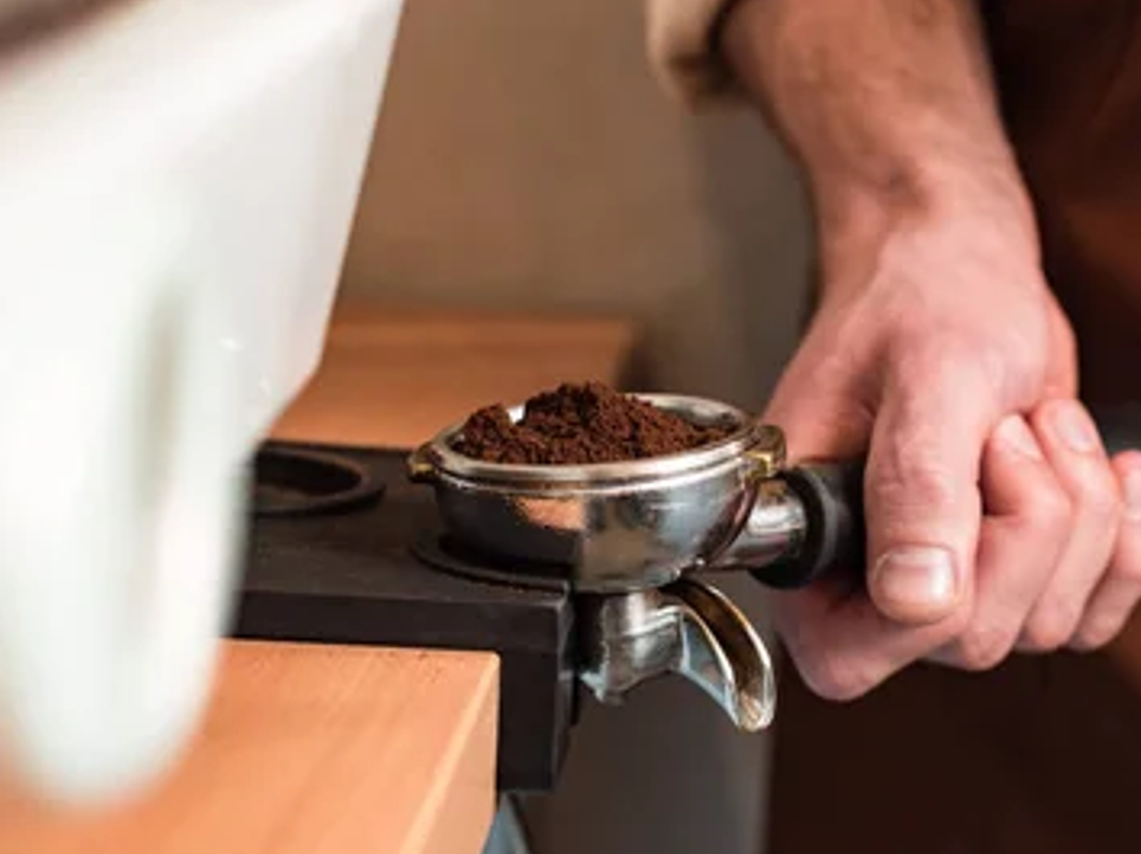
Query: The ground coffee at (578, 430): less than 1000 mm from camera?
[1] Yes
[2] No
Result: 1
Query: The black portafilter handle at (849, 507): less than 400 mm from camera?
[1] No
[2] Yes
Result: 1
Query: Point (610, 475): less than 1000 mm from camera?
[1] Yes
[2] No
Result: 1
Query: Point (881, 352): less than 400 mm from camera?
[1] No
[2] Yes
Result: 1
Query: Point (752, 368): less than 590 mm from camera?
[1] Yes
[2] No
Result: 2
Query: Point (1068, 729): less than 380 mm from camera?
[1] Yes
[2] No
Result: 2
